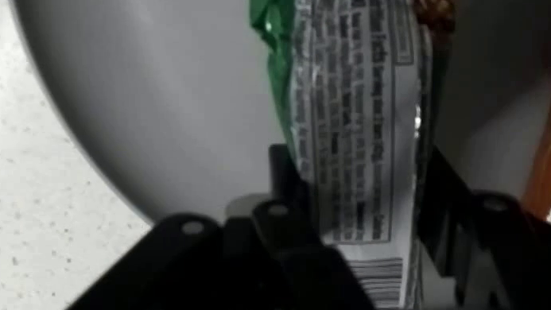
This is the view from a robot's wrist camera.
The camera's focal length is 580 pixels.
Say the depth of the surface at (160, 98).
Answer:
20.0 cm
Between the surface at (530, 29) and the surface at (25, 113), which is further from where the shot was taken?
Answer:
the surface at (25, 113)
What's the z-distance of the surface at (214, 102) from the camera?
Answer:
20.1 cm
Can you tell how far the surface at (256, 98) is from the camera?
Answer:
20.0 cm
